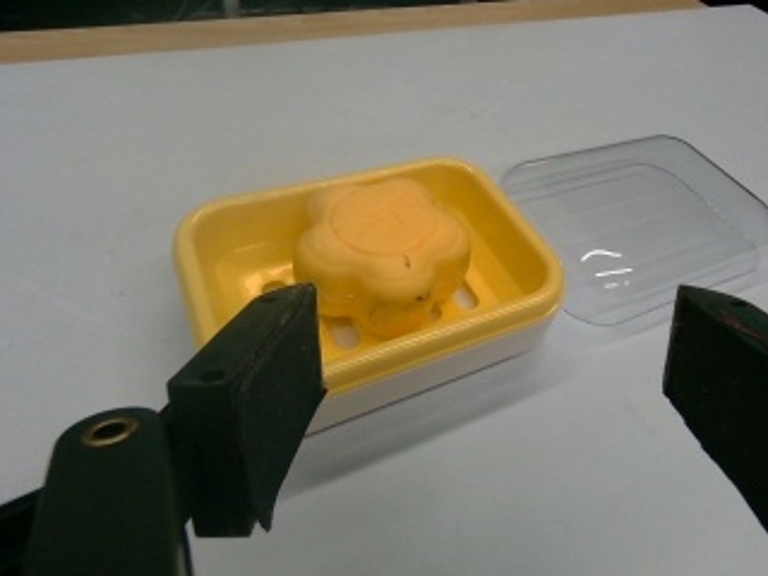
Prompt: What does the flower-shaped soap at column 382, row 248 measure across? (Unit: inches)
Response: 2.3

